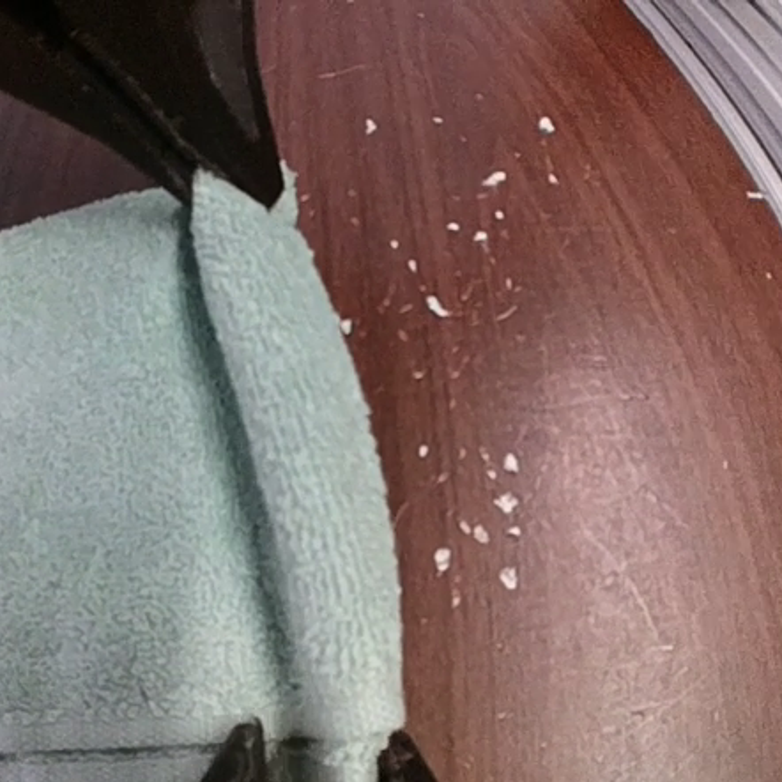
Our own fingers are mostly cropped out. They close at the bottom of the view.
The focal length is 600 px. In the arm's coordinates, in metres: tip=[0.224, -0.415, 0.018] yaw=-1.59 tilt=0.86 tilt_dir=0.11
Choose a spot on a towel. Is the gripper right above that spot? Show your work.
Towel: pixel (59, 505)
Going straight down, the gripper lands at: (319, 750)
Offset right in the image ≈ -0.050 m
Offset up in the image ≈ 0.043 m
Image right, in the arm's axes = (cos(yaw), sin(yaw)) = (cos(-1.59), sin(-1.59)) = (-0.019, -1.000)
Image up, in the arm's axes = (-sin(yaw), cos(yaw)) = (1.000, -0.019)
Move = offset right × image right + offset up × image up = -0.050 × (-0.019, -1.000) + 0.043 × (1.000, -0.019) = (0.044, 0.049) m
New position = tip + move = (0.224, -0.415) + (0.044, 0.049) = (0.268, -0.366) m
Length of the move = √(0.044² + 0.049²) = 0.066 m
Lined up (within 0.02 m)? 0.066 ≥ 0.02, so no
